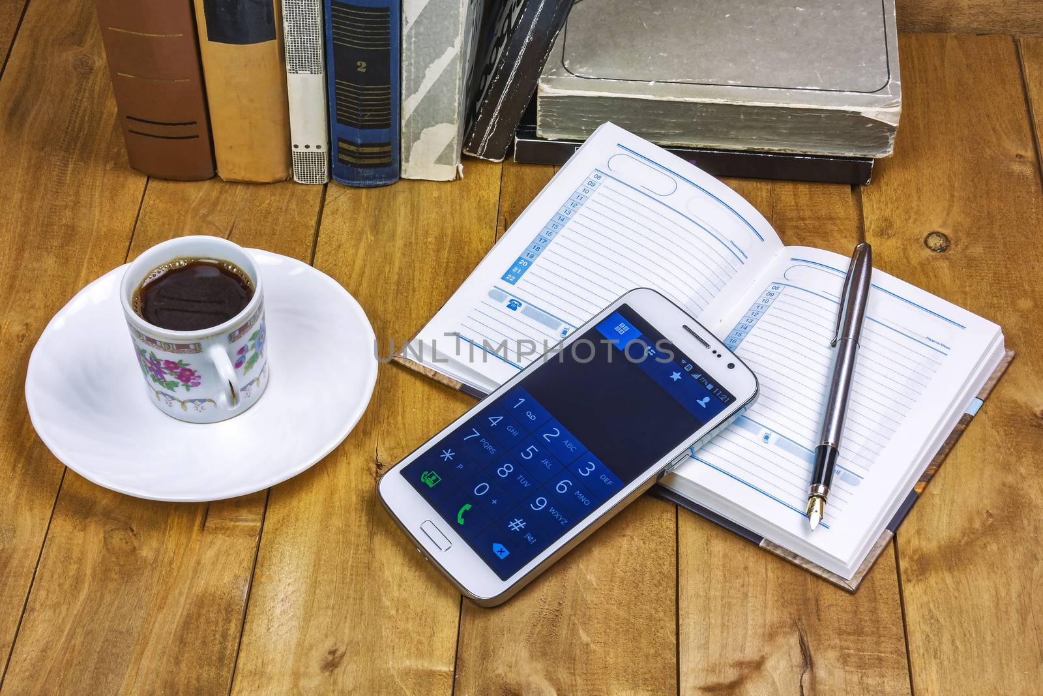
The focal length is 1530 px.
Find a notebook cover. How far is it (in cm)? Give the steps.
Position in the image: (766, 543)
Edges: (394, 359), (920, 492)
Apparent size = √((920 − 394)² + (492 − 359)²) = 543 px
Actual size ≈ 20.4 cm
Depth = focal length × actual size / apparent size = 1530 × 20.4 / 543 = 57.5 cm
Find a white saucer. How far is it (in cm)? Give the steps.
Position in the image: (201, 453)
Edges: (31, 415), (375, 368)
Apparent size = √((375 − 31)² + (415 − 368)²) = 347 px
Actual size ≈ 12.9 cm
Depth = focal length × actual size / apparent size = 1530 × 12.9 / 347 = 56.9 cm
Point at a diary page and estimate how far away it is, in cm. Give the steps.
Position in the image: (602, 256)
Edges: (417, 337), (740, 196)
Apparent size = √((740 − 417)² + (337 − 196)²) = 352 px
Actual size ≈ 14.4 cm
Depth = focal length × actual size / apparent size = 1530 × 14.4 / 352 = 62.6 cm
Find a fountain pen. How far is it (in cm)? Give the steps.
Position in the image: (841, 378)
Edges: (813, 528), (864, 242)
Apparent size = √((864 − 813)² + (528 − 242)²) = 291 px
Actual size ≈ 11.2 cm
Depth = focal length × actual size / apparent size = 1530 × 11.2 / 291 = 58.9 cm
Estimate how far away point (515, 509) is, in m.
0.548
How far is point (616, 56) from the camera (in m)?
0.677
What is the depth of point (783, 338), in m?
0.607
